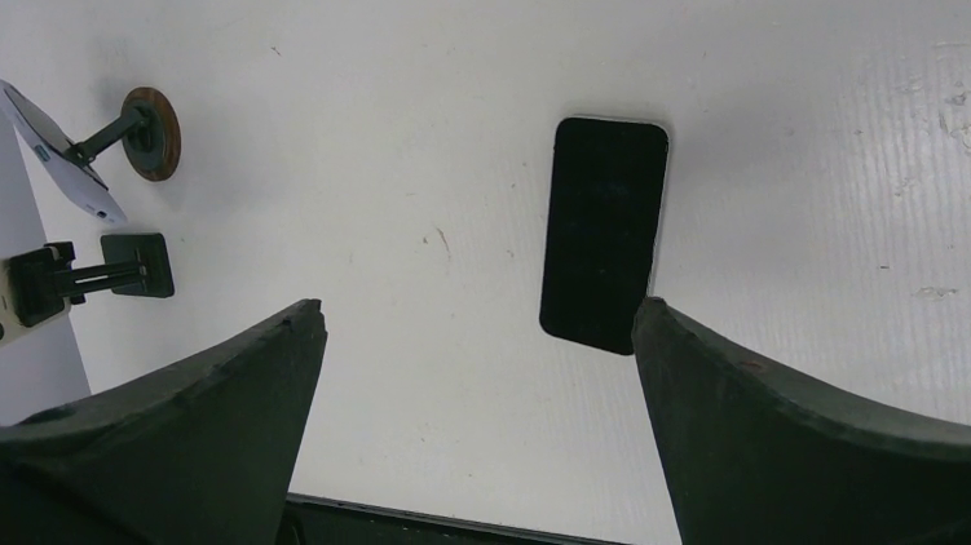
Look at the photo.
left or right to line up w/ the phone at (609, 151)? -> Right, as far as I can tell.
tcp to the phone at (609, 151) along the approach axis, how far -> About 0.170 m.
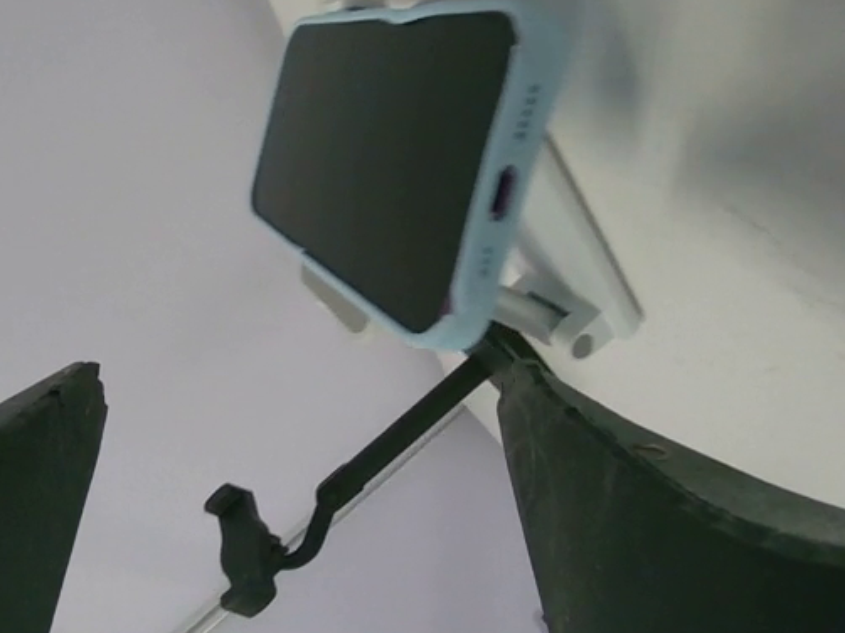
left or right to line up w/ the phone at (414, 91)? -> Right, as far as I can tell.
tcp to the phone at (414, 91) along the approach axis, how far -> About 0.056 m.
